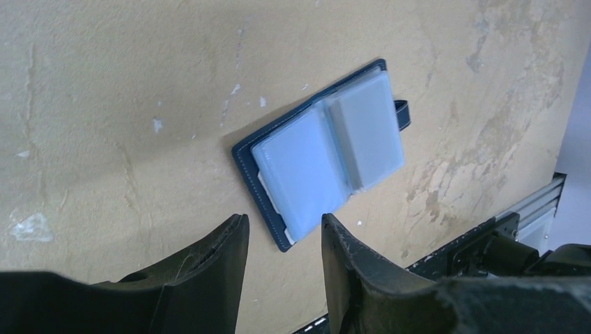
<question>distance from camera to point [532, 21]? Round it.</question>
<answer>The camera is 38cm from point [532, 21].</answer>
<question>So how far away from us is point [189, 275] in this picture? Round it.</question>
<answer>It's roughly 7cm from the lens.</answer>
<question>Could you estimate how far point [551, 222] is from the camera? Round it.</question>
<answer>Looks like 65cm.</answer>
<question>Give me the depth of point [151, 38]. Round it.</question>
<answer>Around 16cm.</answer>
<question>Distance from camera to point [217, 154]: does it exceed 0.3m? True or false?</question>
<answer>False.</answer>
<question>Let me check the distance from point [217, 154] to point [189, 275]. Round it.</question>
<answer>The distance is about 14cm.</answer>
